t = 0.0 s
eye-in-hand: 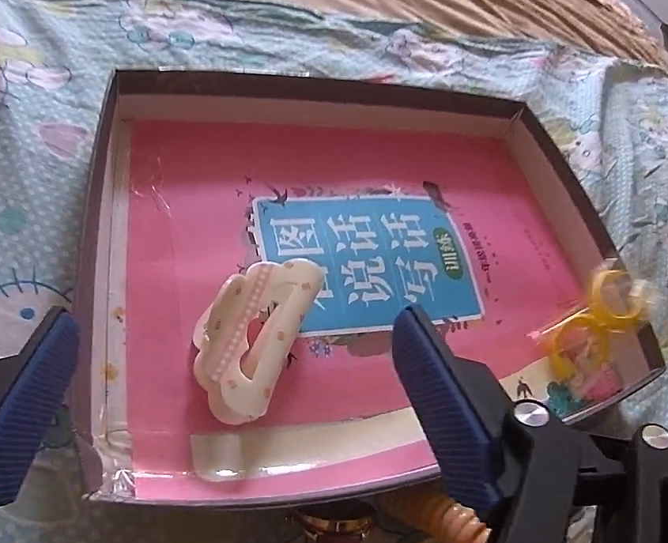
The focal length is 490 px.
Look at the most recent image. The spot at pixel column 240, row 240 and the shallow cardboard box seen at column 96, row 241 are 2.9in apart.
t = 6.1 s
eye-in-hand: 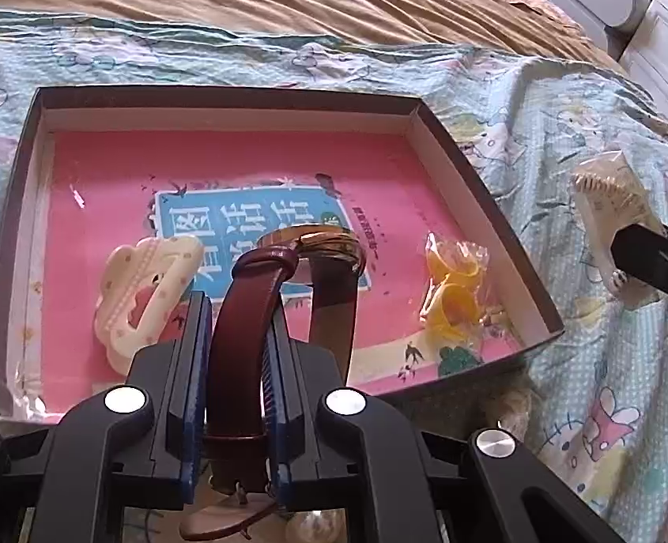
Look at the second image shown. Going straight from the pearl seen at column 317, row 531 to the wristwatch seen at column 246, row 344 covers 5.0in.
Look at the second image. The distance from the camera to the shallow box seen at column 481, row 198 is 13.4in.
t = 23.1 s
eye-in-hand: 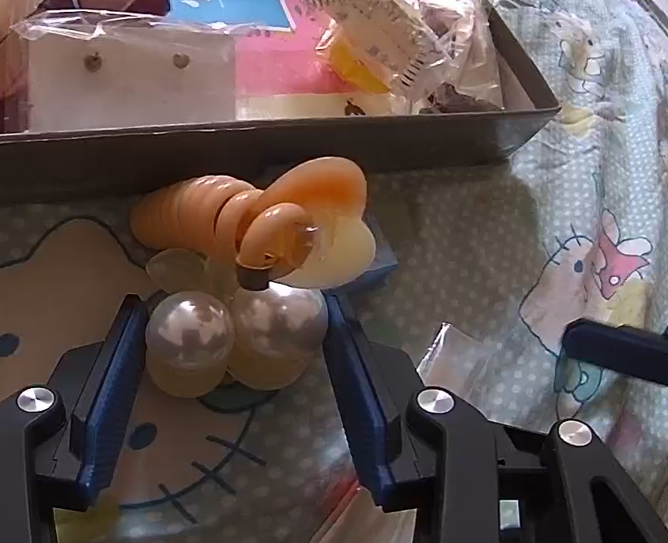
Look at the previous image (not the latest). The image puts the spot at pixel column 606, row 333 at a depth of 13.3in.
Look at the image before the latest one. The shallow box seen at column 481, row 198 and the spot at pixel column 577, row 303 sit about 4.8in from each other.
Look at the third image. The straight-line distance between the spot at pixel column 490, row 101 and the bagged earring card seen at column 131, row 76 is 6.2in.
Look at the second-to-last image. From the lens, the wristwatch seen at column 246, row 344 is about 3.9in away.
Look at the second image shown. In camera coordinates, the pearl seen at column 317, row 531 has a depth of 7.2in.
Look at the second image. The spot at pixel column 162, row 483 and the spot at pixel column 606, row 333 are 14.2in apart.
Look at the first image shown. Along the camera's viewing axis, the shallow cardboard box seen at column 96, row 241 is 7.7in out.
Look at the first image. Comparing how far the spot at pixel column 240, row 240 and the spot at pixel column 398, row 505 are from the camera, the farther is the spot at pixel column 240, row 240.
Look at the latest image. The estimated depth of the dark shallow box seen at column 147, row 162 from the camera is 4.6in.
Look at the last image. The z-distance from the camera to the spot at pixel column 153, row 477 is 4.3in.
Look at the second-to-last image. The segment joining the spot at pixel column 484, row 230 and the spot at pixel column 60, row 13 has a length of 16.8in.
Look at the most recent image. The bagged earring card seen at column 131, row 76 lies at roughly 4.5in from the camera.
